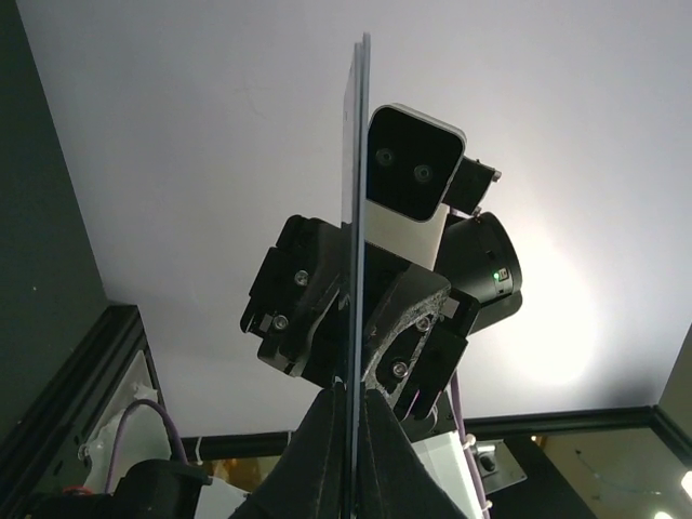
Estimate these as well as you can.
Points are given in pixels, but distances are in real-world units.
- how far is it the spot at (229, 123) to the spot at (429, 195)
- 41.0 cm
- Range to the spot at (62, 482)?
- 42.0 cm
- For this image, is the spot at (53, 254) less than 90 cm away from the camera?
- Yes
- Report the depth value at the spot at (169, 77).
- 49.9 cm
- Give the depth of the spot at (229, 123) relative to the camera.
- 52.8 cm
